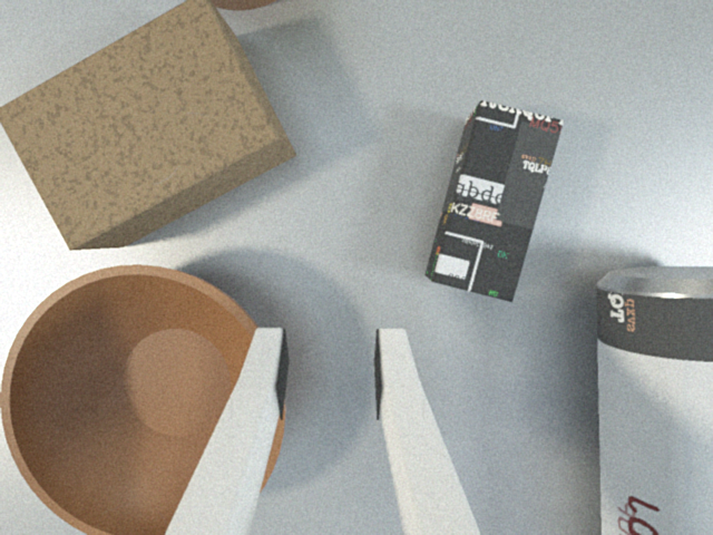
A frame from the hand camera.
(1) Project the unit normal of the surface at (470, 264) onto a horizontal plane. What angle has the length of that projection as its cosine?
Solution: approximately 90 deg
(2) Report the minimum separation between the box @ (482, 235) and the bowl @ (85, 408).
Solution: approximately 6 centimeters
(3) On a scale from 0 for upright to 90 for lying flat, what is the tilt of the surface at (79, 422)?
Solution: approximately 47 deg
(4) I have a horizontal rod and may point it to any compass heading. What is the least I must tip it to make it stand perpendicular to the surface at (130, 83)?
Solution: approximately 90 deg
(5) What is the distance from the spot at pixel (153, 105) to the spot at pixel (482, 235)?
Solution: approximately 12 centimeters
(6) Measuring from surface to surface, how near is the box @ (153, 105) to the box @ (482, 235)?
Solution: approximately 6 centimeters
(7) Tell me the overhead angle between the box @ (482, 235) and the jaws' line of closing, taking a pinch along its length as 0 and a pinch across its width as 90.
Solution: approximately 76 deg
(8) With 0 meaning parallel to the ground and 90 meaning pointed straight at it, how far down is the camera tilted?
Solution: approximately 85 deg
